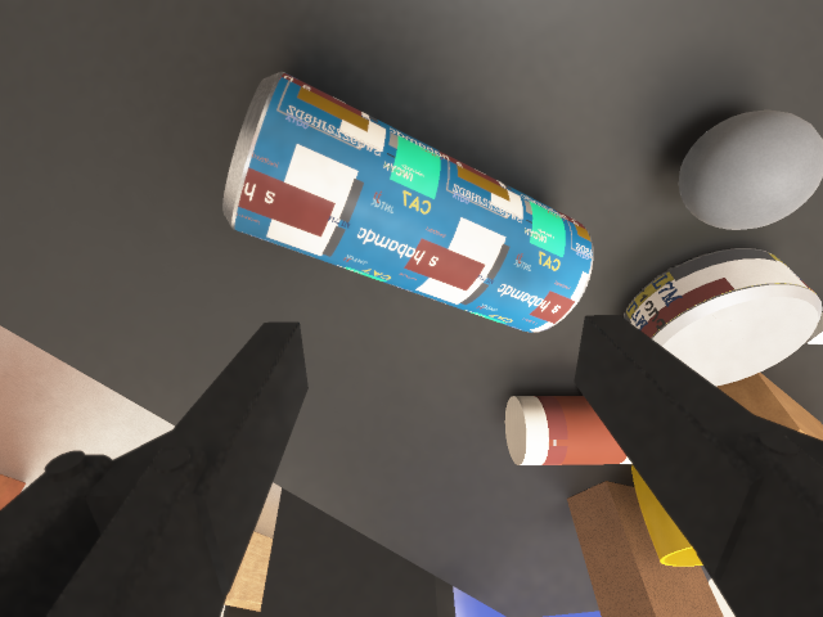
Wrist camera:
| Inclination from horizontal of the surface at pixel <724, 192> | 50 deg |
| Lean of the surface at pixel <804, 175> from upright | 65 deg |
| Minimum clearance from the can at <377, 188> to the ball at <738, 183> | 38 millimeters |
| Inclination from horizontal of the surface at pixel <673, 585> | 90 deg |
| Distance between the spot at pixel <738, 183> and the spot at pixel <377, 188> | 125 millimeters |
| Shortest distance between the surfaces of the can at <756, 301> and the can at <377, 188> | 71 millimeters |
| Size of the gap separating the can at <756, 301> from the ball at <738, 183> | 37 millimeters |
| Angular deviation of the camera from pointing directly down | 46 deg |
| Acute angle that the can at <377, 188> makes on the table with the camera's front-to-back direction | 60 deg |
